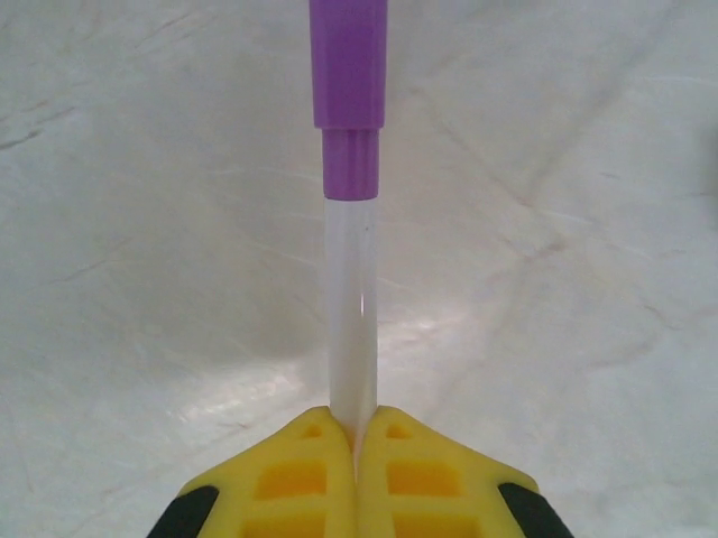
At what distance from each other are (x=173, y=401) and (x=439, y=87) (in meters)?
0.097

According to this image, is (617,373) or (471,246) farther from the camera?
(617,373)

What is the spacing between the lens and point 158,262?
96 mm

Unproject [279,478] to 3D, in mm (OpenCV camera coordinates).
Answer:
(-12, 33, 71)

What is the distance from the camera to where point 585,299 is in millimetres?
128

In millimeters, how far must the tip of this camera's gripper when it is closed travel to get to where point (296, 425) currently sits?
17

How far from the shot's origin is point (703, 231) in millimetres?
132

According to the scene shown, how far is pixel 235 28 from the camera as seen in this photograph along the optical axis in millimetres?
86

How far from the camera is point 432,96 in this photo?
9.9 centimetres

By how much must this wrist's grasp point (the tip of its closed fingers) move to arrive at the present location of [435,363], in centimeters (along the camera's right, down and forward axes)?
(2.2, -0.9, 2.9)

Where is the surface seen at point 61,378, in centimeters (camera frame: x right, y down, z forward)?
(-6.5, 2.4, 9.8)

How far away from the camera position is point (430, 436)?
77 mm

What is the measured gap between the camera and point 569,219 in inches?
4.66

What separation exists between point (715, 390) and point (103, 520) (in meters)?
0.200

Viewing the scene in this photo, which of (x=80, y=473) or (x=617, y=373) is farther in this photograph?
(x=617, y=373)

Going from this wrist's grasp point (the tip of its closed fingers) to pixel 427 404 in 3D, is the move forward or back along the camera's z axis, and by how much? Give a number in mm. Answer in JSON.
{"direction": "forward", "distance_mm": 33}

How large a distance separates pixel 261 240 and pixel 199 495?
5.5 centimetres

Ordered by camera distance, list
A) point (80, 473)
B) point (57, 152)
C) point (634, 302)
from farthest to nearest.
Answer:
1. point (634, 302)
2. point (80, 473)
3. point (57, 152)

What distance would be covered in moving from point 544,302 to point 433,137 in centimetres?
5.8

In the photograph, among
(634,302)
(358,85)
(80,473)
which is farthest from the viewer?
(634,302)

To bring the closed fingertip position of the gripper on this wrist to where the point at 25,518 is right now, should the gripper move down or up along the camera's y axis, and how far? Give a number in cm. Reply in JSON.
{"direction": "down", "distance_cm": 2.5}

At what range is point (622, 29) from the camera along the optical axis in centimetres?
10.5

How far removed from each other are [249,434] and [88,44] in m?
0.094

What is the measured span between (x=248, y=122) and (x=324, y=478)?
0.069 m

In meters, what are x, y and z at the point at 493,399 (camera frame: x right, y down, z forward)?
(0.042, 0.039, 0.131)

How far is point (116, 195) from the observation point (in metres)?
0.089

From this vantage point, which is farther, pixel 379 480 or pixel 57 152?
pixel 57 152
